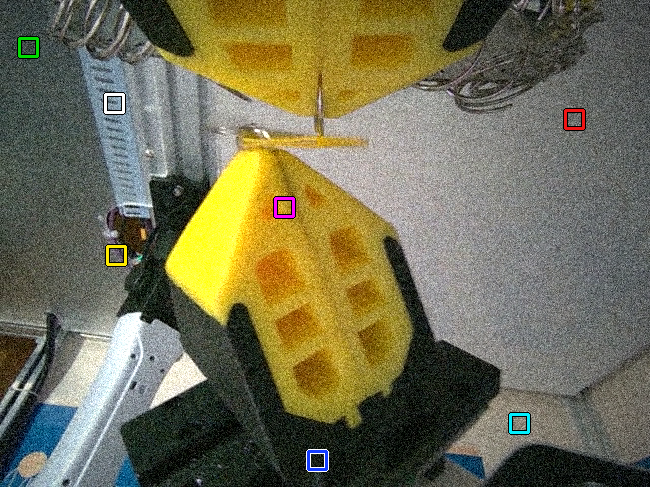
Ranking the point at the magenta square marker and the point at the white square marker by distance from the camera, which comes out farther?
The point at the white square marker.

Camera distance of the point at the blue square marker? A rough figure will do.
0.09 m.

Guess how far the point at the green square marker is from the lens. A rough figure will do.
0.37 m.

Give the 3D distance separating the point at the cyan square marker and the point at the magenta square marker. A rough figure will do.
0.86 m.

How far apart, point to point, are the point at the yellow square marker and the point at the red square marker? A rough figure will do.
0.59 m.

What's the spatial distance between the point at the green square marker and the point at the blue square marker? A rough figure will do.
0.46 m.

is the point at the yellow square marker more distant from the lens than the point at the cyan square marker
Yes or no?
No.

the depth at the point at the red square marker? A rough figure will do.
0.39 m.

